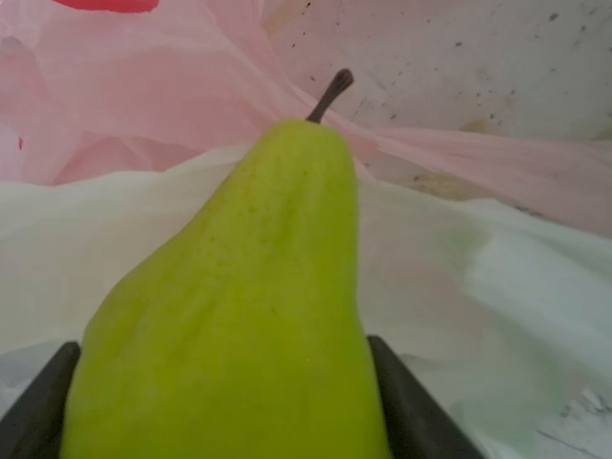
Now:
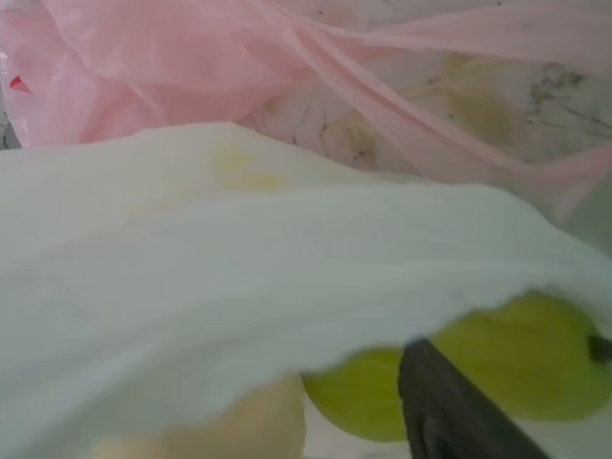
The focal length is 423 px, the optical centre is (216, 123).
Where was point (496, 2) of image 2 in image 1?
[490, 113]
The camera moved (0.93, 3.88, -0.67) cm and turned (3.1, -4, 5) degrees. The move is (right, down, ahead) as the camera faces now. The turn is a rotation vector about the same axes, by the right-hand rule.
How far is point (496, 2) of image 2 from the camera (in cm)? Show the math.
Same point in image 1: (490, 113)
Lens distortion: small, but non-square pixels can throw off triangulation
Depth by eye ≈ 16.4 cm
